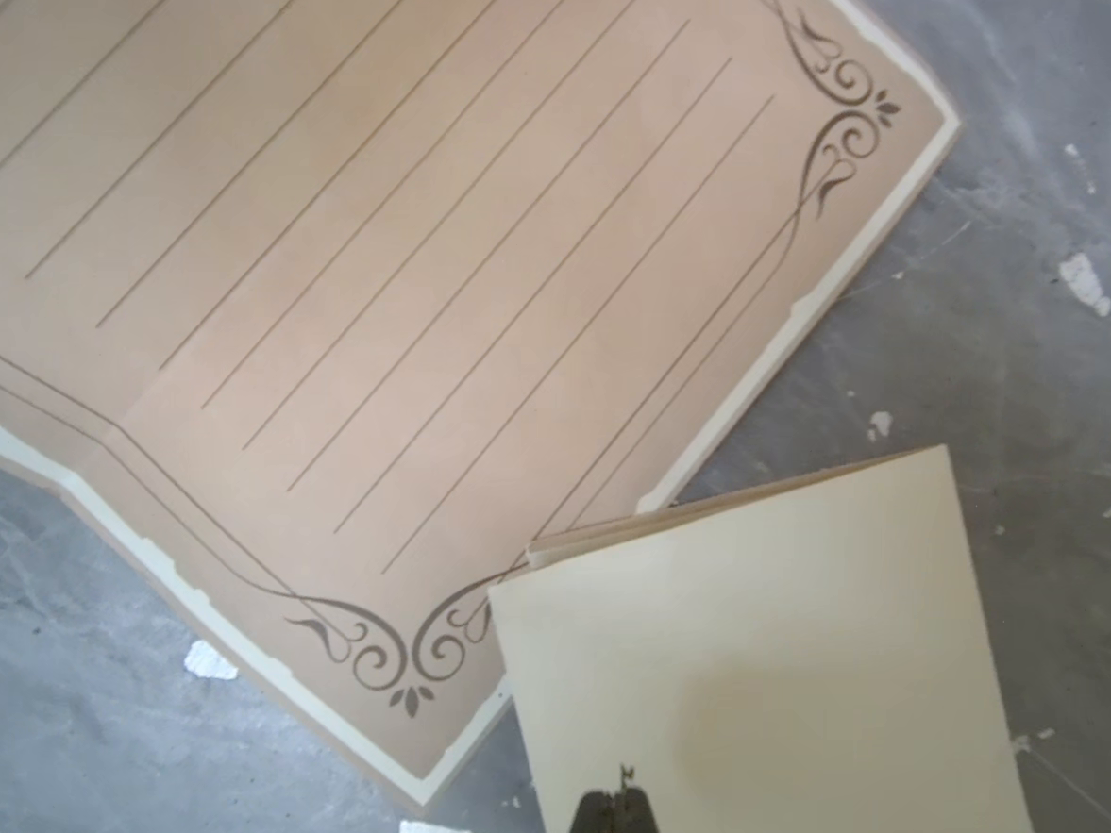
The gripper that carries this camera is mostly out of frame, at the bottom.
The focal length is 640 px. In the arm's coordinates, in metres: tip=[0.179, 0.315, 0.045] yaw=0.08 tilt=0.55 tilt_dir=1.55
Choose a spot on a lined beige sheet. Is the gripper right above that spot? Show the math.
Lined beige sheet: at (332, 222)
Going straight down, the gripper lands at: (593, 740)
Gap right in the image ≈ -0.056 m
Gap up in the image ≈ 0.101 m
Image right, in the arm's axes = (cos(yaw), sin(yaw)) = (cos(0.08), sin(0.08)) = (0.997, 0.080)
Image up, in the arm's axes = (-sin(yaw), cos(yaw)) = (-0.080, 0.997)
Move = gap right · image right + gap up · image up = -0.056 · (0.997, 0.080) + 0.101 · (-0.080, 0.997) = (-0.064, 0.096) m
Target = tip + move = (0.179, 0.315) + (-0.064, 0.096) = (0.115, 0.411) m
Distance to move = √((-0.064)² + 0.096²) = 0.115 m
Lined up (within 0.02 m)? 0.115 ≥ 0.02, so no
